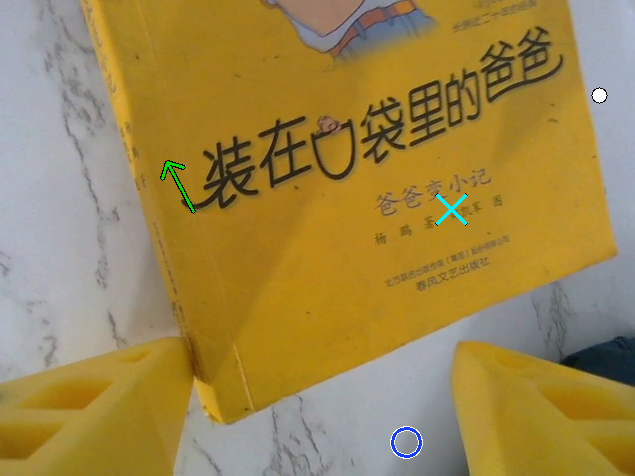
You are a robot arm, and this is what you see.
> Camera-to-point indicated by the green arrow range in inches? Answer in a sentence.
The distance from the camera to the point indicated by the green arrow comes out to 3.4 inches.
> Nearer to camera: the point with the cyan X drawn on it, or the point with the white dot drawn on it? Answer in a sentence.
Of the point with the cyan X drawn on it and the point with the white dot drawn on it, the shallower in depth is the point with the cyan X drawn on it.
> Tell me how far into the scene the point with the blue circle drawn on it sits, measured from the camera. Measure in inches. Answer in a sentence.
The scene depth at the point with the blue circle drawn on it is 5.0 inches.
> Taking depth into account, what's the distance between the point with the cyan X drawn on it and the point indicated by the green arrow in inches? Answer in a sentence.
The distance separating the point with the cyan X drawn on it and the point indicated by the green arrow is roughly 3.1 inches.
